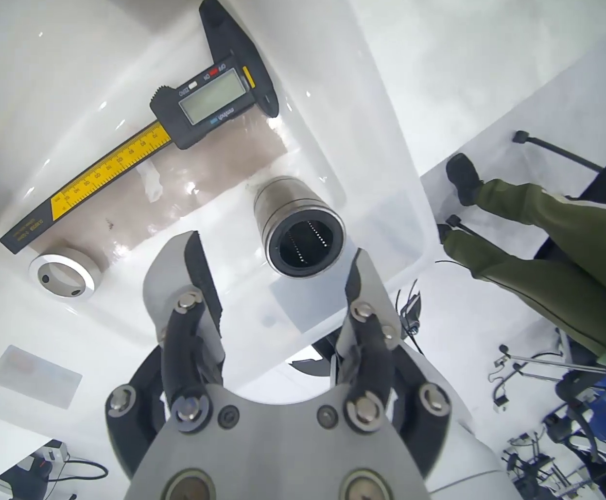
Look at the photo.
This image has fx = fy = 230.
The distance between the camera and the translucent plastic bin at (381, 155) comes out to 20.3 centimetres.
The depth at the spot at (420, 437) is 6.4 centimetres.
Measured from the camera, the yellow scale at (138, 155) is 14.8 centimetres away.
